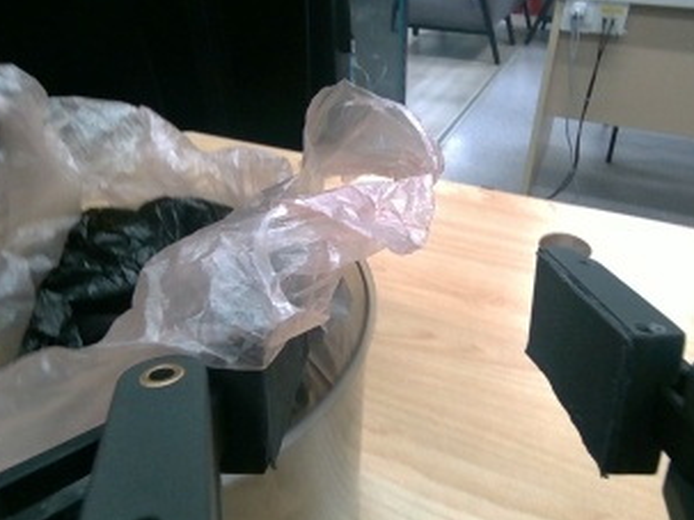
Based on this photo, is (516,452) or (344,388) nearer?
(344,388)

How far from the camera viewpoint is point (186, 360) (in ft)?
0.234

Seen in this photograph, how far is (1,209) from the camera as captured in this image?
183 millimetres

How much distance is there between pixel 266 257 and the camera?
0.091m

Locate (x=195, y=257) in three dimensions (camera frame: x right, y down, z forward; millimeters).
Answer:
(-27, 0, 93)

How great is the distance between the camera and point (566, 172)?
1855mm

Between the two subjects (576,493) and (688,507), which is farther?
(576,493)

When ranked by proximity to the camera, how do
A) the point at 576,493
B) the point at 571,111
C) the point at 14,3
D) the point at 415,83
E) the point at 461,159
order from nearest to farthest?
the point at 576,493 < the point at 14,3 < the point at 571,111 < the point at 461,159 < the point at 415,83

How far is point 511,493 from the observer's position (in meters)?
0.286

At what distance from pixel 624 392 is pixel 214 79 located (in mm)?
1624

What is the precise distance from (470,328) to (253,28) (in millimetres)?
1352

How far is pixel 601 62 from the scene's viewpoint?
136.6cm

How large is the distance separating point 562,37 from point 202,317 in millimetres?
1584

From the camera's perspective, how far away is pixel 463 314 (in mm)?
404

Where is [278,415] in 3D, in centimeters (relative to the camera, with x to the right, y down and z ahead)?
(-1.1, 2.5, 8.2)

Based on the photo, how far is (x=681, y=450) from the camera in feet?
0.212

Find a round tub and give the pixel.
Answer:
(337, 436)

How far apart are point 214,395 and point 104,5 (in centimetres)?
150.2
